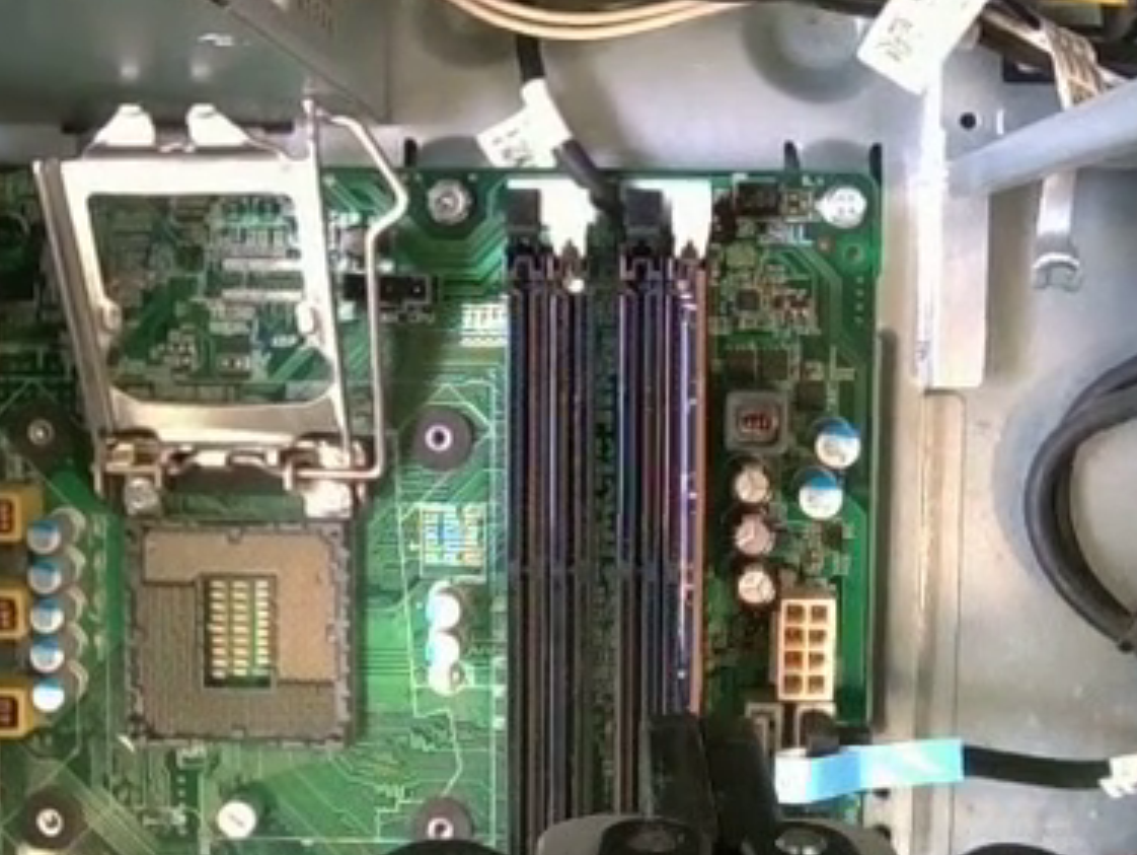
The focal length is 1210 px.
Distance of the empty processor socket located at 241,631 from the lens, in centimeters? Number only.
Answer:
22.5
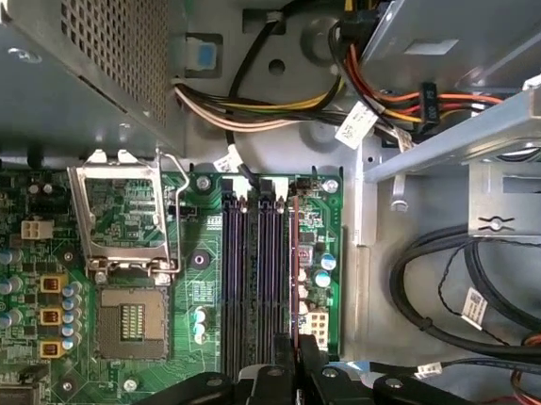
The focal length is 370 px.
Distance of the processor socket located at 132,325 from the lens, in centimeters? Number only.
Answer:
21.1
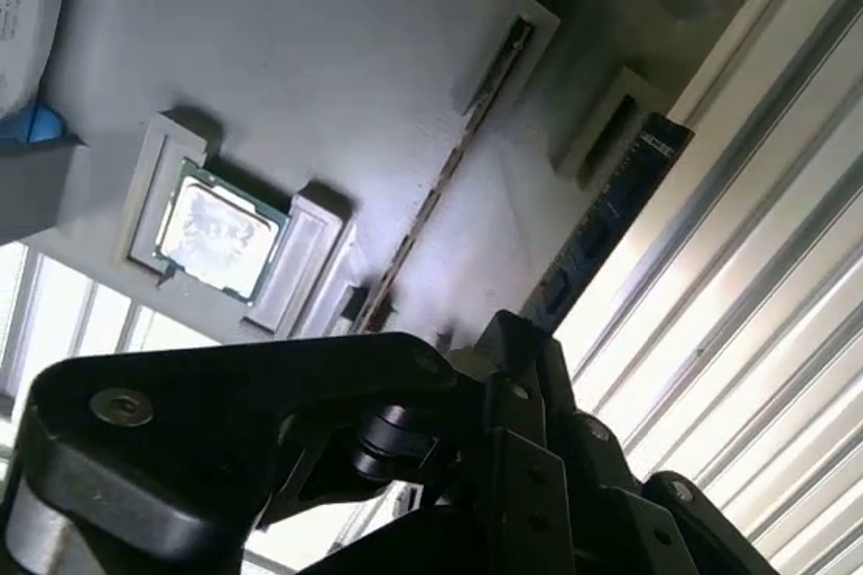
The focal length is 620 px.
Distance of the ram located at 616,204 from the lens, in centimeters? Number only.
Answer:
14.0
